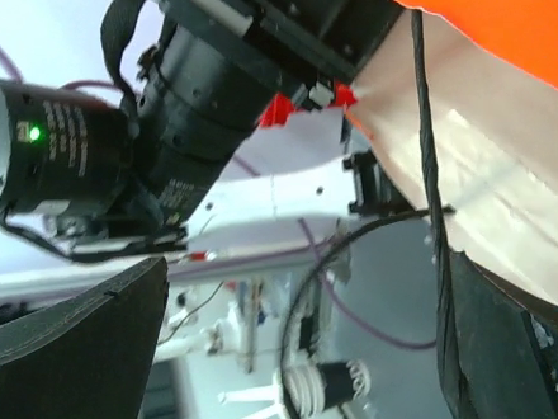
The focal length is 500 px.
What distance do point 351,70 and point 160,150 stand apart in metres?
0.10

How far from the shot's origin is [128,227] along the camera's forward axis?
297 millimetres

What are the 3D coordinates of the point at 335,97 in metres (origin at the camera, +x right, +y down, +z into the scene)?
(0.025, -0.049, 0.218)

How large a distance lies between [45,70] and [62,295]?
12.84 inches

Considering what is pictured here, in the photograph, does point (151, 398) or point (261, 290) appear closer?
point (261, 290)

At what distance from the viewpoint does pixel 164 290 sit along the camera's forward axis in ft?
0.48

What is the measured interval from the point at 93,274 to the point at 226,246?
21.4 cm

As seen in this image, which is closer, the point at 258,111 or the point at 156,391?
the point at 258,111

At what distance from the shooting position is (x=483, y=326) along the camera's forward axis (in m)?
0.12

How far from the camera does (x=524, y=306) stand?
0.10 metres

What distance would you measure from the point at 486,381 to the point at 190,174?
7.14 inches

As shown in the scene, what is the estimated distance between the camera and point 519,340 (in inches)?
3.77

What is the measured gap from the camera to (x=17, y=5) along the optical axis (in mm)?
622

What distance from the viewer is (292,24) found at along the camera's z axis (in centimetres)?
21.0

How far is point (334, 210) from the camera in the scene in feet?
1.68

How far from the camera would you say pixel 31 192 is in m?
0.21

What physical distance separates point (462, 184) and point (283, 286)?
0.97 meters

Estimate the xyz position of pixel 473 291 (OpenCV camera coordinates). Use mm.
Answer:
(49, 21, 123)

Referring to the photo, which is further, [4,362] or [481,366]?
[481,366]

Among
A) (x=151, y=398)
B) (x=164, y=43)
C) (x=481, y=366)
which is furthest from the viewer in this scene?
(x=151, y=398)

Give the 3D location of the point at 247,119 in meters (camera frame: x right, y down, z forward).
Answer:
(-0.015, -0.044, 0.247)

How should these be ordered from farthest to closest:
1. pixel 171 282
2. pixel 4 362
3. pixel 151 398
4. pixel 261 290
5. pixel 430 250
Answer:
pixel 151 398 → pixel 261 290 → pixel 171 282 → pixel 430 250 → pixel 4 362

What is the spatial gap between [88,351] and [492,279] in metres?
0.09
